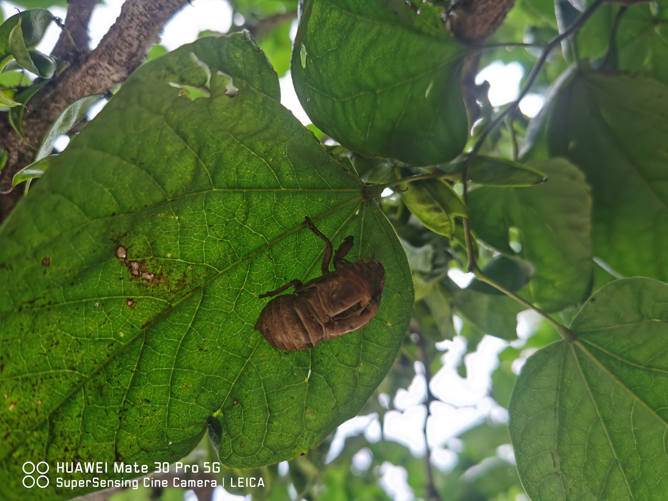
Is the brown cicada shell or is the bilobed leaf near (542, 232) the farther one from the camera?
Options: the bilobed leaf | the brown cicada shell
the bilobed leaf
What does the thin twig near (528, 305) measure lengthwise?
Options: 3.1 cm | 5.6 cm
3.1 cm
